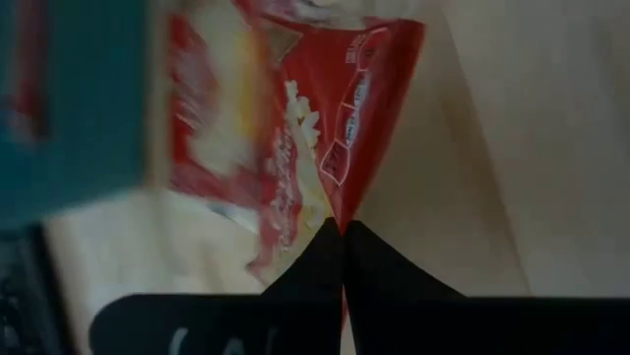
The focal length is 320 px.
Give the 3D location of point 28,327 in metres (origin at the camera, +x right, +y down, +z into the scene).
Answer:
(-0.385, 0.196, 0.421)

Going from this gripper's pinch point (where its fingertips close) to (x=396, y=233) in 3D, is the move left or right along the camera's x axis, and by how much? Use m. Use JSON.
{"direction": "right", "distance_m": 0.033}

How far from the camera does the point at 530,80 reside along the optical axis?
0.451 feet

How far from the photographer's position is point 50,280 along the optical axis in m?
0.42

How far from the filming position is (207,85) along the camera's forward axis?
0.22 m

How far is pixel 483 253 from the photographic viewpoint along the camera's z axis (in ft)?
0.50

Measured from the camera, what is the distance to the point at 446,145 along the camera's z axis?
15.7 cm

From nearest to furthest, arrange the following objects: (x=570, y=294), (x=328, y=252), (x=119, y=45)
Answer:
(x=328, y=252) < (x=570, y=294) < (x=119, y=45)

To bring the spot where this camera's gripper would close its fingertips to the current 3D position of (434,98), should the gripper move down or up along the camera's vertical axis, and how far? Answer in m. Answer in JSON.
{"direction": "up", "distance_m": 0.060}

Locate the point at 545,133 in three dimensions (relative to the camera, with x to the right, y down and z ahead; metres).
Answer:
(0.099, -0.020, 0.136)

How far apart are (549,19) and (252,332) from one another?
163mm

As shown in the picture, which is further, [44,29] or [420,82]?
[44,29]

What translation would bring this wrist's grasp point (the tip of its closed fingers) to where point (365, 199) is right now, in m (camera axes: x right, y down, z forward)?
(0.017, -0.008, 0.072)

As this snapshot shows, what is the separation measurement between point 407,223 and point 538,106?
0.08 meters

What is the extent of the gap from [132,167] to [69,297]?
25.3 cm

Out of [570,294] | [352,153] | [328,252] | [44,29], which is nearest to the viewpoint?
[328,252]

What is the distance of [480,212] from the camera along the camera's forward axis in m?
0.15

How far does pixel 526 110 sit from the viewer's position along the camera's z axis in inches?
5.47

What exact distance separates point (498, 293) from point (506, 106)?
0.289ft

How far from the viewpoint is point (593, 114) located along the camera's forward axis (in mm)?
128

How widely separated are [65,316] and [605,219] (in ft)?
1.79

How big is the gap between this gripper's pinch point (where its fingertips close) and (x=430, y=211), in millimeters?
73

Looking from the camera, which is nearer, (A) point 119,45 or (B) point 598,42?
(B) point 598,42

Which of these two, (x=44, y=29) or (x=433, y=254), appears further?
(x=44, y=29)

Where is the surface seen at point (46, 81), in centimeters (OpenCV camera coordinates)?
(-17.4, -6.4, 20.2)

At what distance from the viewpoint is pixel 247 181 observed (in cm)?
20.8

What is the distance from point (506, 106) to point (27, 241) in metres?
0.55
